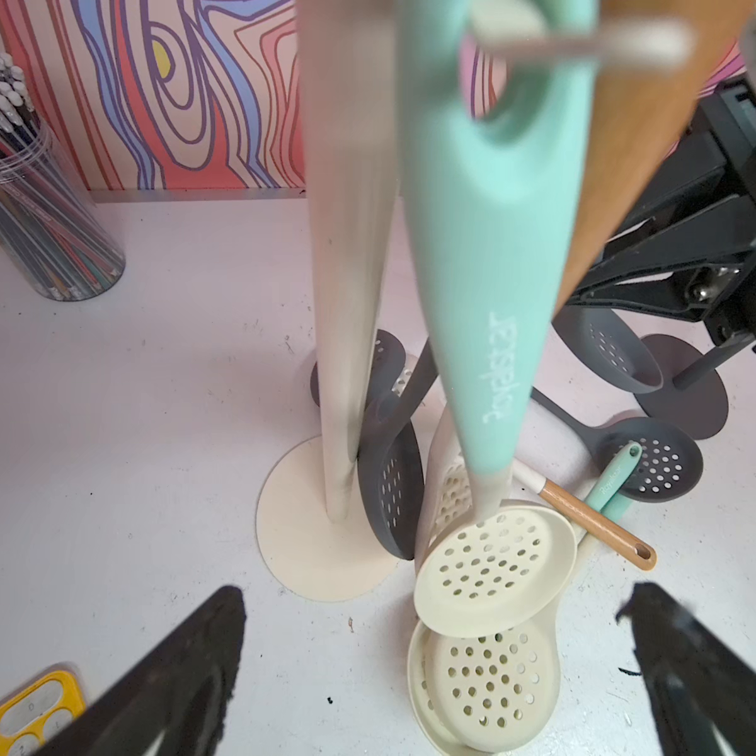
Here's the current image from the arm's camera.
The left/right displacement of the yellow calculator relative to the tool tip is 10.6 inches left.
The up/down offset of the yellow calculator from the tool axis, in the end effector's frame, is 9.2 inches down.
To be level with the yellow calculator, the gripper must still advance 3.7 inches.
